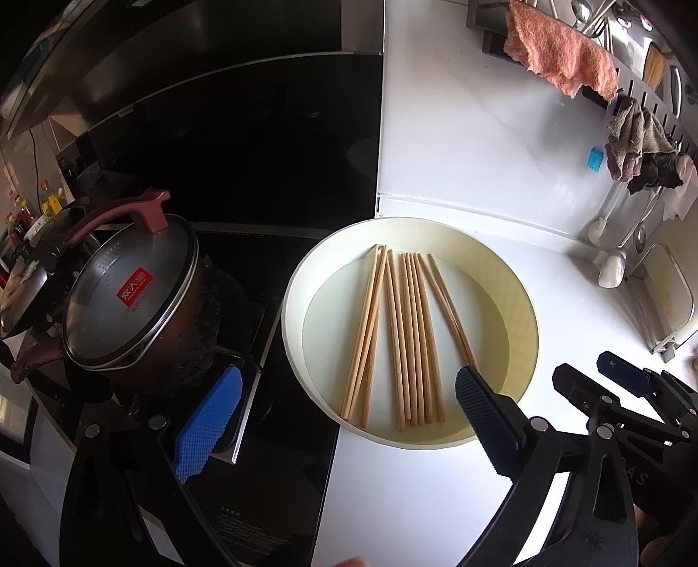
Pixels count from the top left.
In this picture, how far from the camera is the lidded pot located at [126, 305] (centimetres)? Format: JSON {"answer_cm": 16}
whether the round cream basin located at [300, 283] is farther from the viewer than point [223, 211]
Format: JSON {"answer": false}
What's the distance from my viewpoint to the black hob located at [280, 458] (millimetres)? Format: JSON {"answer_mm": 239}
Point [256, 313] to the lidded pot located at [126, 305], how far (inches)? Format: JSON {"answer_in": 8}
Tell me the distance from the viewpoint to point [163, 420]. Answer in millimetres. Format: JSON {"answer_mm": 65}
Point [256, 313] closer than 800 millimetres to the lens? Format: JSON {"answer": true}
